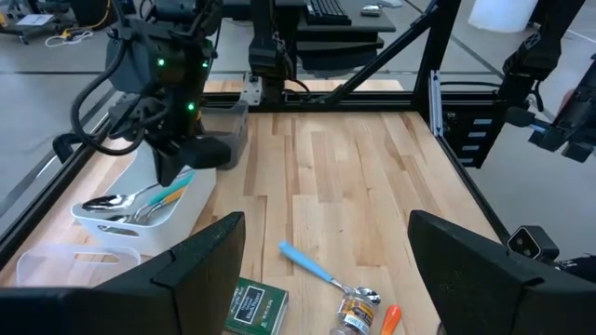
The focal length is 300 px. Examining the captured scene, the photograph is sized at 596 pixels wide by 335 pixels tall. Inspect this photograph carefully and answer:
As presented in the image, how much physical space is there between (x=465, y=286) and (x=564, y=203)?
1943 millimetres

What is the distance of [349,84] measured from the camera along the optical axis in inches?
27.67

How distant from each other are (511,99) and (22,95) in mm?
3517

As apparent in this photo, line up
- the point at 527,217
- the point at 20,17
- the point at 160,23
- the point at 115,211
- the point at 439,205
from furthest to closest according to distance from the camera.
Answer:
1. the point at 20,17
2. the point at 527,217
3. the point at 439,205
4. the point at 115,211
5. the point at 160,23

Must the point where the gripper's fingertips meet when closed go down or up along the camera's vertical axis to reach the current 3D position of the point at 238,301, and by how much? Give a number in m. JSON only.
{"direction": "down", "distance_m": 0.135}

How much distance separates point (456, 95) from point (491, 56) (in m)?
2.89

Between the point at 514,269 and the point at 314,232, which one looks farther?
the point at 314,232

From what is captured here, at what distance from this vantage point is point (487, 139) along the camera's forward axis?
0.79 m

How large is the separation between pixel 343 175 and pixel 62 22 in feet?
16.16

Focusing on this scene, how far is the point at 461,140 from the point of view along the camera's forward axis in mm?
789

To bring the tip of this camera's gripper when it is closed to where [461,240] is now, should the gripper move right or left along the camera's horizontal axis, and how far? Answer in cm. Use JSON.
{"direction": "right", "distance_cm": 3.2}

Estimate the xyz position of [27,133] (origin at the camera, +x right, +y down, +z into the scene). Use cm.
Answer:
(-199.8, -26.8, 218.5)

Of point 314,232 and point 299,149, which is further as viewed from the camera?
point 299,149

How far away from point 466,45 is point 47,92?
4.14 meters

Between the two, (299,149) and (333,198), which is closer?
(333,198)

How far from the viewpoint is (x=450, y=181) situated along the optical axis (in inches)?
21.72

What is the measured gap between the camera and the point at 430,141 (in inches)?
25.43

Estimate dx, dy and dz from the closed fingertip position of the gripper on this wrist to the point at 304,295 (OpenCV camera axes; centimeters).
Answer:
(-0.6, 14.3, 28.0)

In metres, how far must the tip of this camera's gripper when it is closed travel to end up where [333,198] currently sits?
0.41

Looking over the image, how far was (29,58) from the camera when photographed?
10.559 feet

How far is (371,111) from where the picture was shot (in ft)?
2.42

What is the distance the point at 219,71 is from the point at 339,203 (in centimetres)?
254.0

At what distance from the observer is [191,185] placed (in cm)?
42.7

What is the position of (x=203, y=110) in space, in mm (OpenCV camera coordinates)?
(-214, -132, 663)

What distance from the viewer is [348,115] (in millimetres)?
724

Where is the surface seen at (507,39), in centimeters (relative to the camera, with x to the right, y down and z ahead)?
(233.8, -148.1, 338.3)

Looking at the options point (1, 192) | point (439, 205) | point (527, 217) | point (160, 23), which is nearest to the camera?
point (160, 23)
